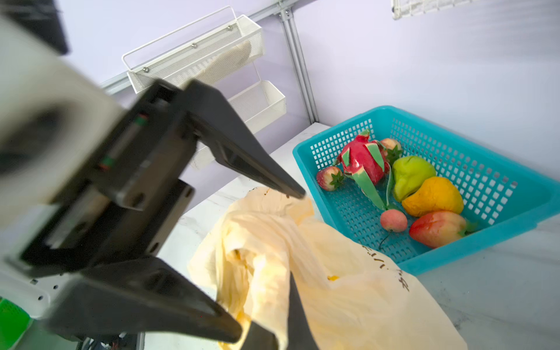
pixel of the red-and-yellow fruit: [437, 228]
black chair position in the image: no black chair in this image
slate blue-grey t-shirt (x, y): can't see any slate blue-grey t-shirt
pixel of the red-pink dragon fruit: [363, 160]
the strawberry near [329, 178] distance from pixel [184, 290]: 15.5 in
